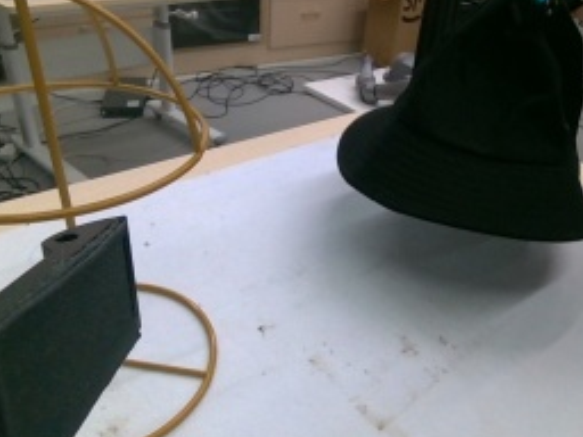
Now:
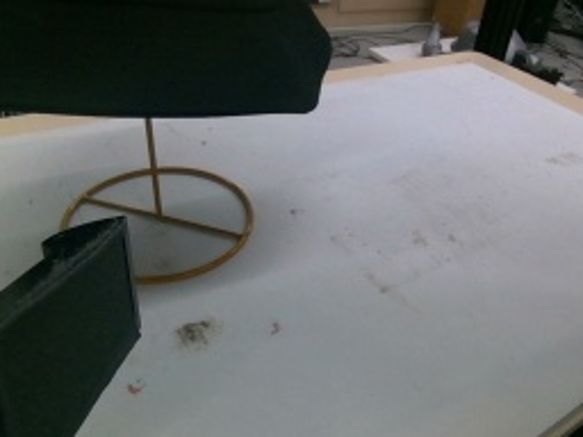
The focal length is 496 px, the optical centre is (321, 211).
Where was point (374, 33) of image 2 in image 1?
[306, 67]
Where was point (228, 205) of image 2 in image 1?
[186, 330]
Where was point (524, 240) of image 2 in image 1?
[518, 331]
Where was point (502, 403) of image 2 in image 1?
out of view
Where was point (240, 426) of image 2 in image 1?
out of view
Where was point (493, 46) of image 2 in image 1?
hidden
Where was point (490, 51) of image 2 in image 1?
hidden
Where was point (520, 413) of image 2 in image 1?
out of view
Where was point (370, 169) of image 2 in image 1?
[339, 258]
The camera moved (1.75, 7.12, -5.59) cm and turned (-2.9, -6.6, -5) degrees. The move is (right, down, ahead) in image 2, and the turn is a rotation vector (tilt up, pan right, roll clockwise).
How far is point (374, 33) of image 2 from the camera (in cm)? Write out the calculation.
Same point in image 1: (306, 67)
Lens distortion: small
Corrected for the turn = (306, 67) rotated by (2.9, 6.6, 5) degrees = (377, 40)
Parallax in y = 40 − 33 = 7 px, too small to triangulate
Depth ≈ 305.5 cm
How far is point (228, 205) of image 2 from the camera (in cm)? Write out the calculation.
Same point in image 1: (186, 330)
Lens distortion: small
Corrected for the turn = (186, 330) rotated by (2.9, 6.6, 5) degrees = (238, 292)
Parallax in y = 292 − 205 = 87 px
Pixels from centre = 292 − 211 = 81 px
Depth = (focal length × move down − pixels from centre × move ahead) ÷ parallax = (496 × 7.12 − 81 × (-5.59)) ÷ 87 = (3531.52 − (-452.79)) ÷ 87 = 3984.31 ÷ 87 = 45.8 cm
